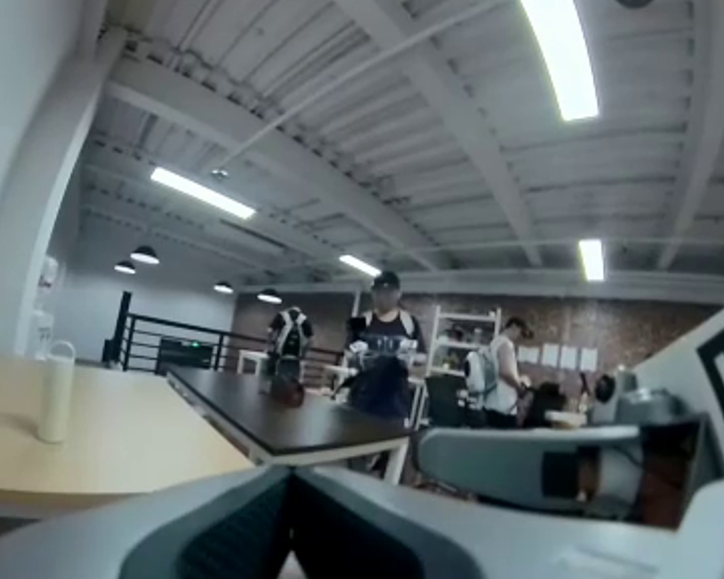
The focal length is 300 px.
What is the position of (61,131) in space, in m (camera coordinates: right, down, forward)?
(-1.615, -0.973, 1.092)

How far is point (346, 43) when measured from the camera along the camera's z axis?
66.02 inches

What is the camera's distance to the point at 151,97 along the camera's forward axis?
5.388ft

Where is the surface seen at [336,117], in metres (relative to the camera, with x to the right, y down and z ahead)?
(-0.157, -1.424, 2.374)

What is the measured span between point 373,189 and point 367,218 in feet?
1.094

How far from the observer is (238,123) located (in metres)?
2.198

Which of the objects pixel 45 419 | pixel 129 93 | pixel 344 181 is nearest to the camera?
pixel 45 419

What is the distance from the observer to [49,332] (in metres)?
1.581

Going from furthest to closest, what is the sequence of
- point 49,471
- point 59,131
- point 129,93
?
point 129,93, point 59,131, point 49,471

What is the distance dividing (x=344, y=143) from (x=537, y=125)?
5.238 ft

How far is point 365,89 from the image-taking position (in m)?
2.070

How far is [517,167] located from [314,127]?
5.986ft

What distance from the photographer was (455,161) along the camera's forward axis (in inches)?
109.63

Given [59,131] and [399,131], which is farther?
[399,131]

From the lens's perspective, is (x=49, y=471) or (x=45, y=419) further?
(x=45, y=419)

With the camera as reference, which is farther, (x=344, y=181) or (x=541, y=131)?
(x=344, y=181)

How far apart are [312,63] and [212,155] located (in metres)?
1.705

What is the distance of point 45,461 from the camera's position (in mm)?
284

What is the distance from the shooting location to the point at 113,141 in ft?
8.327

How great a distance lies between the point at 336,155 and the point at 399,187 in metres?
0.811

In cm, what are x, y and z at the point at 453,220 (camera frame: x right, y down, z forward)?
(115.8, -86.9, 387.4)

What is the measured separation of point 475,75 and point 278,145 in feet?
5.396

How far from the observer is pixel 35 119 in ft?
3.096
